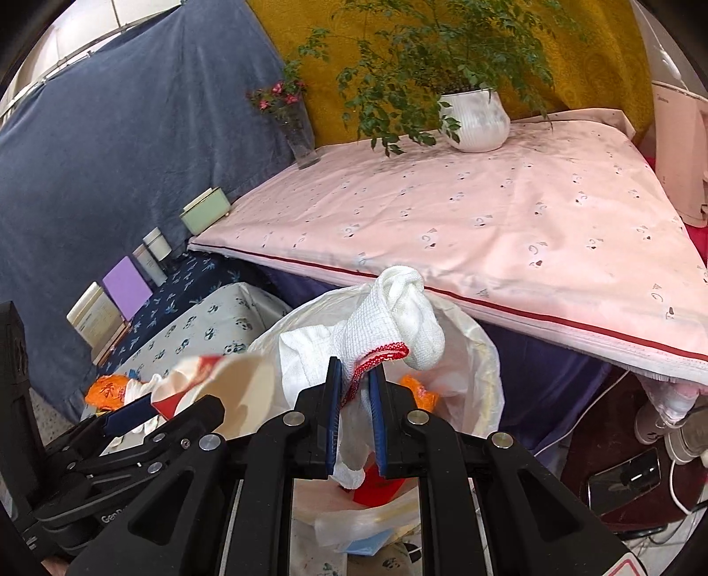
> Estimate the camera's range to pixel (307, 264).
Around 0.389 m.
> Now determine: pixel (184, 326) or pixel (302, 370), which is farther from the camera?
Pixel (184, 326).
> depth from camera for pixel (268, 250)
Around 0.466 m.
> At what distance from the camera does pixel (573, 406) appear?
Around 0.369 m.
